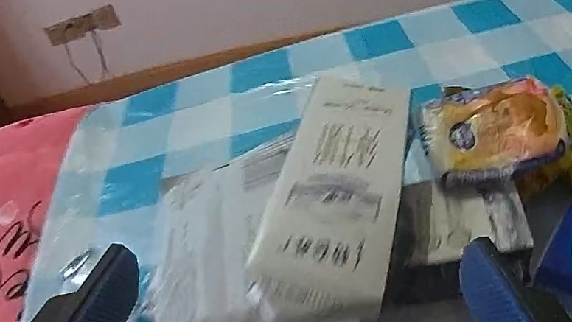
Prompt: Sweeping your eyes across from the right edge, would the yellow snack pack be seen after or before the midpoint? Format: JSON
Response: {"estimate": "before"}

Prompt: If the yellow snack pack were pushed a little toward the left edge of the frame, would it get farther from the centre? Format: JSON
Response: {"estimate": "no"}

